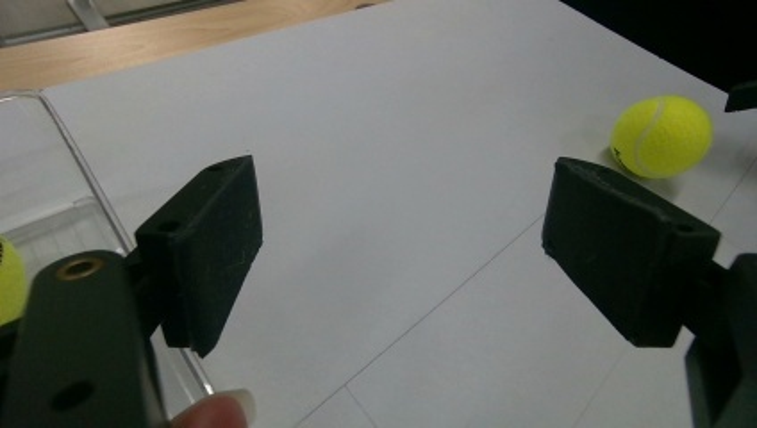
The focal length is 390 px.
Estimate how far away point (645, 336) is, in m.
0.079
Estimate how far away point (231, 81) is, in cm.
32.1
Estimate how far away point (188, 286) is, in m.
0.074
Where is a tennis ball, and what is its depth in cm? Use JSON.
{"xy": [661, 139], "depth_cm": 29.3}
